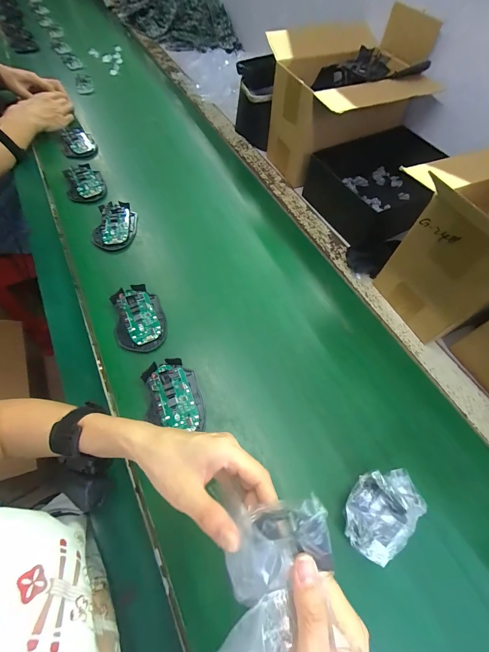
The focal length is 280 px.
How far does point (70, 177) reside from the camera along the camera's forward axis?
63.9 centimetres

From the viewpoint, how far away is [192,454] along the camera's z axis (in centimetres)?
23.1

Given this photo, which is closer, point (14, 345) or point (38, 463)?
point (38, 463)

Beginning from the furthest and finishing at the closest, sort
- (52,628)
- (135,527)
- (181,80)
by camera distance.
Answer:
(181,80) > (135,527) > (52,628)

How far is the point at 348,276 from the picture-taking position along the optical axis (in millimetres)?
485

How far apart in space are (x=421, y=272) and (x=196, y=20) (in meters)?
1.290

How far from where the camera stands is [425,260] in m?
0.378

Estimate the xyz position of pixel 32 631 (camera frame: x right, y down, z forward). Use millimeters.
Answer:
(-134, 193, 177)

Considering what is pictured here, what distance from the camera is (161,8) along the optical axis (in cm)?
111.6

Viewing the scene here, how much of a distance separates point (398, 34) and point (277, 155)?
0.972 feet

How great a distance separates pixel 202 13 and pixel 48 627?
157.6 cm

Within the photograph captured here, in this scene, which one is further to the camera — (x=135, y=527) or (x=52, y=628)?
(x=135, y=527)

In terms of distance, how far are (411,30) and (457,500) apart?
0.785 metres

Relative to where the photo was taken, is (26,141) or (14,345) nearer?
(26,141)

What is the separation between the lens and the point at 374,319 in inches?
17.32

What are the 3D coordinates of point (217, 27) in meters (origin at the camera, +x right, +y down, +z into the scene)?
(-0.098, -1.085, 1.020)

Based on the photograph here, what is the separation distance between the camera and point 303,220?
55.1cm

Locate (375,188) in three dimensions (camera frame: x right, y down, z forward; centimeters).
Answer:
(28.6, -30.0, 61.2)

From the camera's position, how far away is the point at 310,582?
18.4cm

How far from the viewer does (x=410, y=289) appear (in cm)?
41.4

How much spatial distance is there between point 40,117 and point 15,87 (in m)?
0.248

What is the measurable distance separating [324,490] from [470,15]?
912 millimetres

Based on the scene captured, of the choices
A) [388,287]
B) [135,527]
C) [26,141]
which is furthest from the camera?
[26,141]
